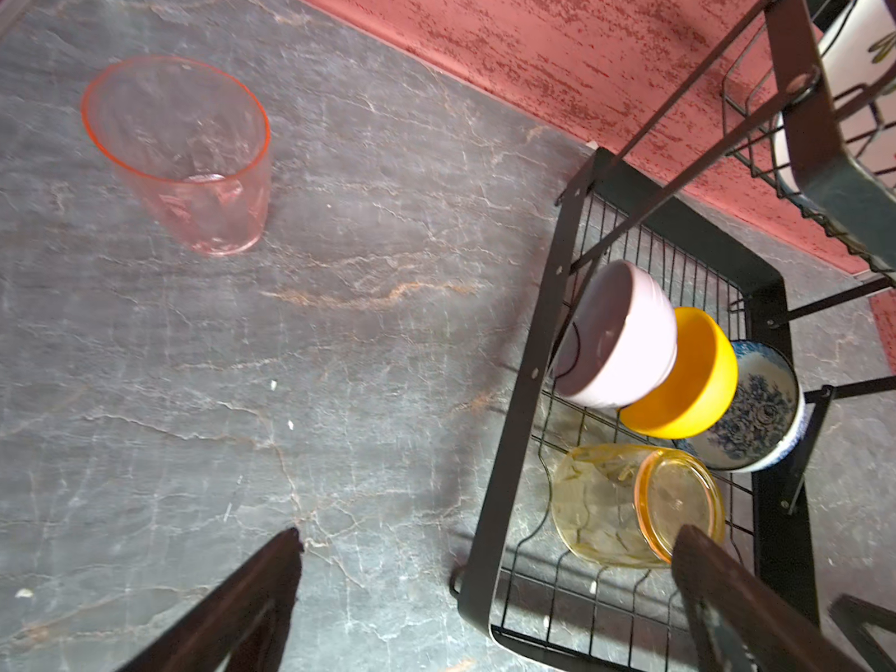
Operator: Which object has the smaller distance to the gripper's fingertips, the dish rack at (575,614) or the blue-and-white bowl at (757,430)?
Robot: The dish rack.
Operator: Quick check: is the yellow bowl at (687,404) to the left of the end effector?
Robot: No.
